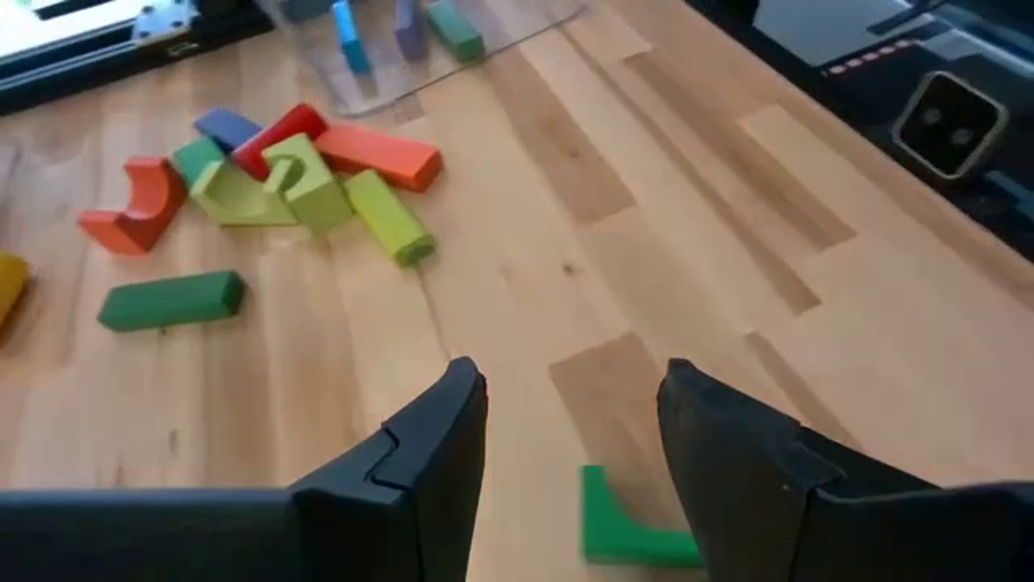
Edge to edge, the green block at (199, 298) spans 27mm.
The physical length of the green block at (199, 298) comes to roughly 79mm.
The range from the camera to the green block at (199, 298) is 287mm.
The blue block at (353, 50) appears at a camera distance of 411mm.
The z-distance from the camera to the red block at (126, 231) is 321mm.
